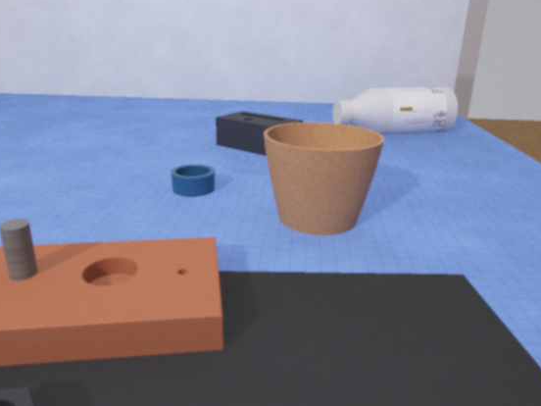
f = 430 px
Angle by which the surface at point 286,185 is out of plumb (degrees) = 12
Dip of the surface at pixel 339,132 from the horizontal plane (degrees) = 83
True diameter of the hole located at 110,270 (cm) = 2.6
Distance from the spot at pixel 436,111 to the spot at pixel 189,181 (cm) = 35.0
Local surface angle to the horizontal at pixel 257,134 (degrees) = 90
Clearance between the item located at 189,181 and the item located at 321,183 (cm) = 6.0
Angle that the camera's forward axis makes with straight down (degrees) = 68
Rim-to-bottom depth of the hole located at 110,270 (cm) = 1.0
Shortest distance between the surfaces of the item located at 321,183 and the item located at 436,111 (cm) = 21.0
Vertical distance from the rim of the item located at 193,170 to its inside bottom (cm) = 1.2
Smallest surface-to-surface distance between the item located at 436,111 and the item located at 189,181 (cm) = 22.4
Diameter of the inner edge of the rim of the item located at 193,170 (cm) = 2.9
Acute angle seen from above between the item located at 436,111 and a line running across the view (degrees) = 14
